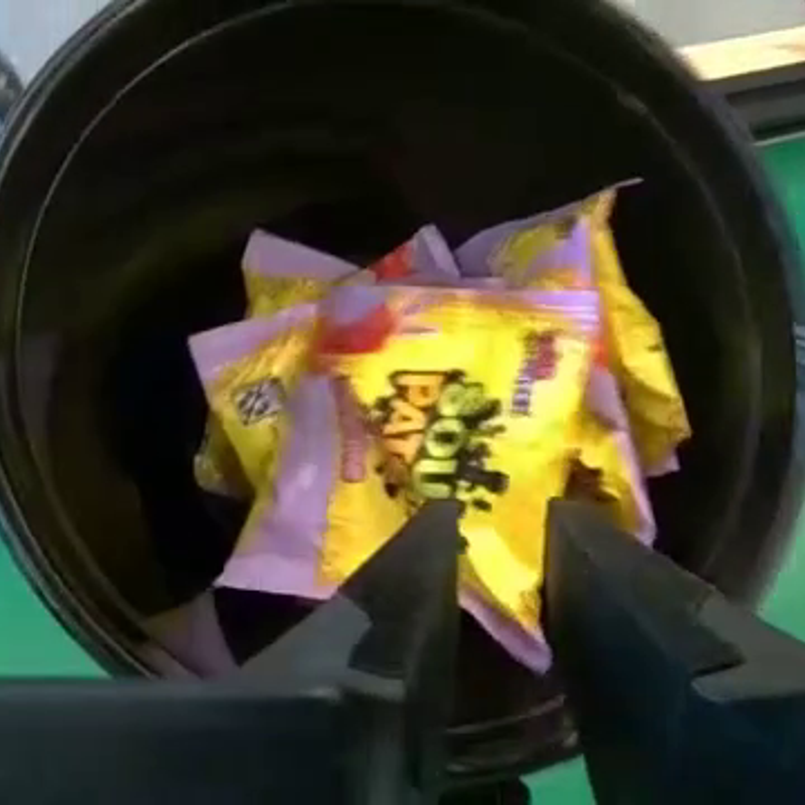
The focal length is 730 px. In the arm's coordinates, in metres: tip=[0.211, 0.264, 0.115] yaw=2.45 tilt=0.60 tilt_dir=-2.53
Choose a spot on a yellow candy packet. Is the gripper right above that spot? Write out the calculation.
Yellow candy packet: at (439, 425)
Spot straight below the gripper: (479, 540)
Gap right in the image ≈ -0.006 m
Gap up in the image ≈ 0.023 m
Image right, in the arm's axes = (cos(yaw), sin(yaw)) = (cos(2.45), sin(2.45)) = (-0.770, 0.638)
Image up, in the arm's axes = (-sin(yaw), cos(yaw)) = (-0.638, -0.770)
Move = gap right × image right + gap up × image up = -0.006 × (-0.770, 0.638) + 0.023 × (-0.638, -0.770) = (-0.010, -0.022) m
New position = tip + move = (0.211, 0.264) + (-0.010, -0.022) = (0.201, 0.242) m
Length of the move = √((-0.010)² + (-0.022)²) = 0.024 m
Lined up (within 0.02 m)? 0.024 ≥ 0.02, so no
